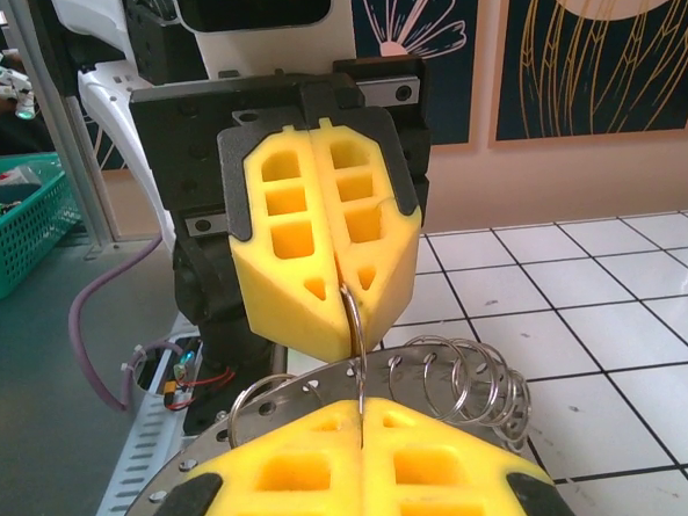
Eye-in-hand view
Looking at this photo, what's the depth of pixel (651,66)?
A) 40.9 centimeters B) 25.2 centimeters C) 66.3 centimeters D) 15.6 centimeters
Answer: C) 66.3 centimeters
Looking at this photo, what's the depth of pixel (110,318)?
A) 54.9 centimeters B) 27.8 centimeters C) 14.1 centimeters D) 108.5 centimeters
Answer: A) 54.9 centimeters
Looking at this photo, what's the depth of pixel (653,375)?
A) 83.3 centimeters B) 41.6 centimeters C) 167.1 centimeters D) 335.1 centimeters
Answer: B) 41.6 centimeters
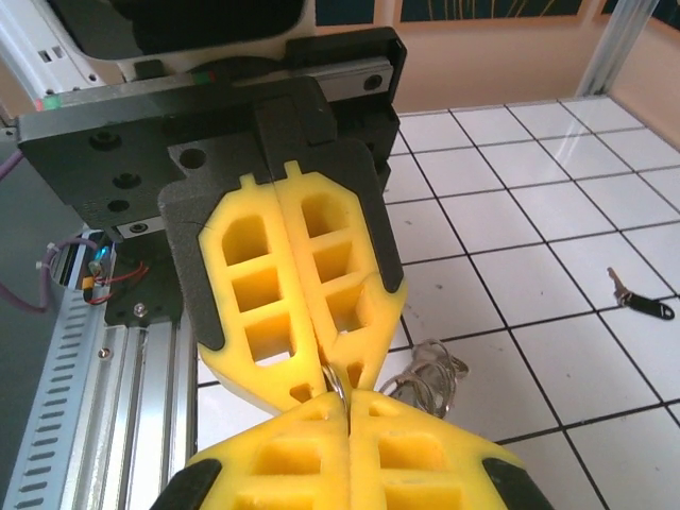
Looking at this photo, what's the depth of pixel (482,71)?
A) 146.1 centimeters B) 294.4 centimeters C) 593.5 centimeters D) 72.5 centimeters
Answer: D) 72.5 centimeters
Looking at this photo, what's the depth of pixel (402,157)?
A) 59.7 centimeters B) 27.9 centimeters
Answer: A) 59.7 centimeters
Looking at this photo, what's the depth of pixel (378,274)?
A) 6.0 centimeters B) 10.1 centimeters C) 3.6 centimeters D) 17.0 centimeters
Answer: B) 10.1 centimeters
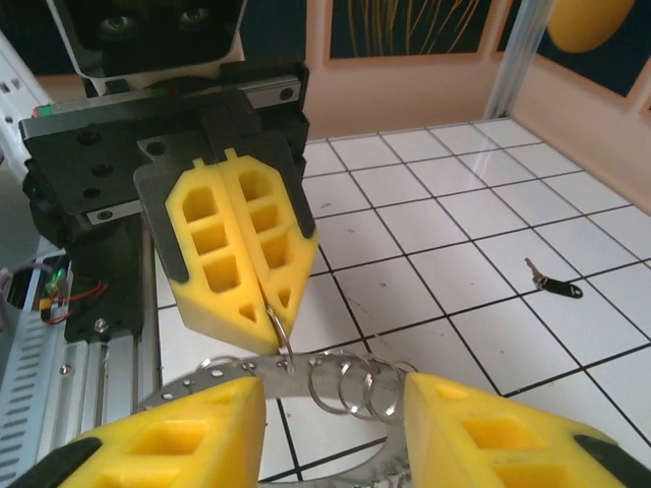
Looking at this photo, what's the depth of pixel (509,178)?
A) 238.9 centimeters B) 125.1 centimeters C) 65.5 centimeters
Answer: C) 65.5 centimeters
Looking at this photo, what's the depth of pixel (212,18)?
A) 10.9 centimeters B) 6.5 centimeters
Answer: A) 10.9 centimeters
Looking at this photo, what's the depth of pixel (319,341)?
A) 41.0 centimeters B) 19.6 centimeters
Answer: A) 41.0 centimeters
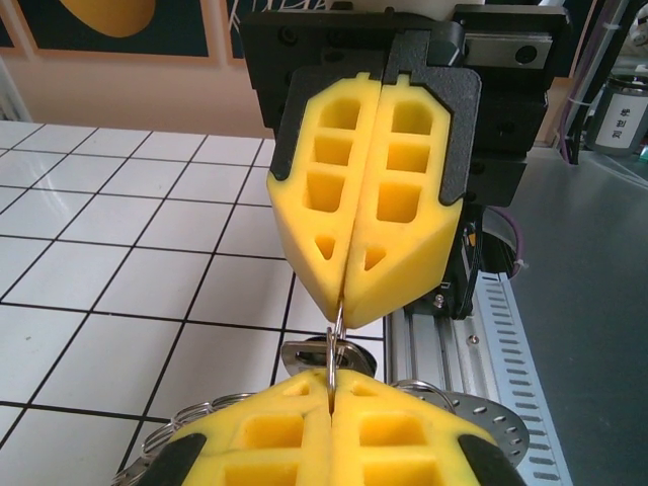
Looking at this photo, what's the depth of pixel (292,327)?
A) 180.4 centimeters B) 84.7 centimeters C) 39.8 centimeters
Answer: C) 39.8 centimeters
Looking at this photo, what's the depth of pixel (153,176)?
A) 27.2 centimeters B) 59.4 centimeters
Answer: B) 59.4 centimeters
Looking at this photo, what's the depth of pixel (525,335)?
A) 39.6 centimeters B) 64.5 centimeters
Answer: A) 39.6 centimeters
